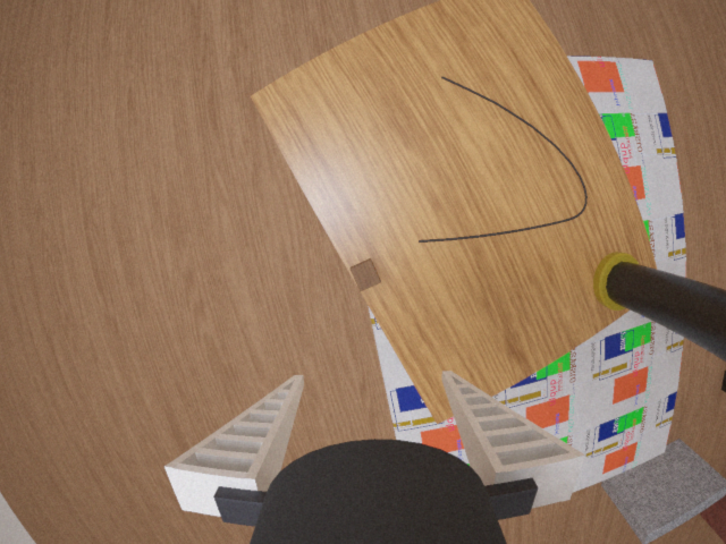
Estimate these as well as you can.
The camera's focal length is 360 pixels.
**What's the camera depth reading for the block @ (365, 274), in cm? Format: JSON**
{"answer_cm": 47.1}

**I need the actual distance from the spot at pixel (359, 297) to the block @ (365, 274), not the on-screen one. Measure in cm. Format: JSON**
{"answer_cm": 87.9}

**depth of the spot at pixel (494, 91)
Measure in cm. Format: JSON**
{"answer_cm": 43.9}

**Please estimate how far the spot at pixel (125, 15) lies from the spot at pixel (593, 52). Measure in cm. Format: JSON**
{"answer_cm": 216.5}

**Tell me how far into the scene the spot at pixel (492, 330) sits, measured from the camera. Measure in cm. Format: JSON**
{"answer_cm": 49.4}

